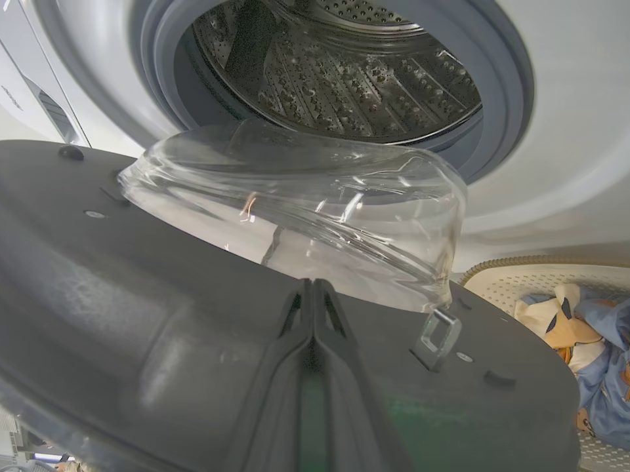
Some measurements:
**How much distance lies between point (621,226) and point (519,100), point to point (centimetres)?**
24.0

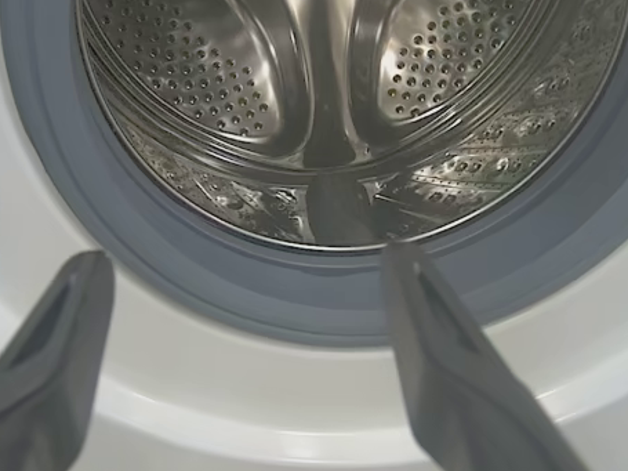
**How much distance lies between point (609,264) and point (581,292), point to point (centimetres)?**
2.1

